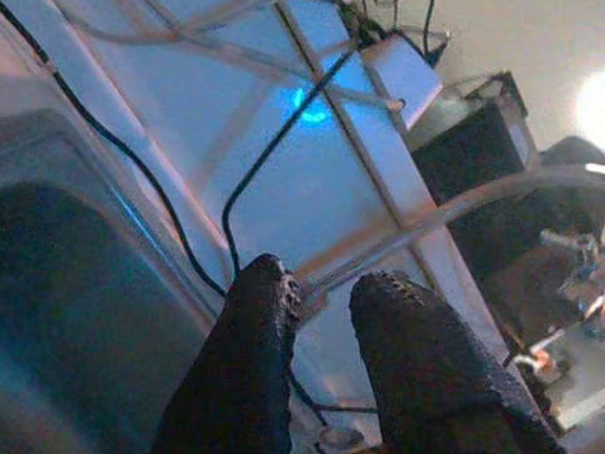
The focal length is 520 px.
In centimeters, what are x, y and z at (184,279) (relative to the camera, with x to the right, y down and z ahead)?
(-9.9, 4.5, 42.4)

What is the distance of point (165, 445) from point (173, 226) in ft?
1.32

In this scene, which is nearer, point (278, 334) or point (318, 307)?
point (278, 334)

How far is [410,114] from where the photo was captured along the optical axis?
1.440ft

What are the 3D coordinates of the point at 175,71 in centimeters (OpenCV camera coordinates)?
(-10.5, -12.8, 42.6)

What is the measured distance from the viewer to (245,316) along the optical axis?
0.256 feet

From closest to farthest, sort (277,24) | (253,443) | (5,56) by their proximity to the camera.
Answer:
(253,443)
(5,56)
(277,24)

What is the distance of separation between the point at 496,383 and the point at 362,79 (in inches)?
15.48

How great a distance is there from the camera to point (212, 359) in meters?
0.07

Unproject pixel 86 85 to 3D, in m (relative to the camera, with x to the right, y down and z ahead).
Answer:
(-0.177, -0.116, 0.418)

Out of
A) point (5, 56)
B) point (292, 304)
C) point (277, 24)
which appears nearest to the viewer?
point (292, 304)

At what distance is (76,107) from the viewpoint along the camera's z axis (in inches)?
15.83

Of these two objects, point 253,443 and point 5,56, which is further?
point 5,56

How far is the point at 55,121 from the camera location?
0.35 meters

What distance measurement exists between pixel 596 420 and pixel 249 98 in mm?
456

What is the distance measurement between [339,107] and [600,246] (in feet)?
0.75

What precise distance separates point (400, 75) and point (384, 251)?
0.499 ft

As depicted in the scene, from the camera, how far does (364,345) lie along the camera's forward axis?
3.44 inches

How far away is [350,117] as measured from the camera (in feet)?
1.47

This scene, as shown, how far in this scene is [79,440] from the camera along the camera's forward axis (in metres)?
0.42

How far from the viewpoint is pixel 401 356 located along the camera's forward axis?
74 mm

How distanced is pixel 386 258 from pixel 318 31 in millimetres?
205

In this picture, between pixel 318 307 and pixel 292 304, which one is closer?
pixel 292 304
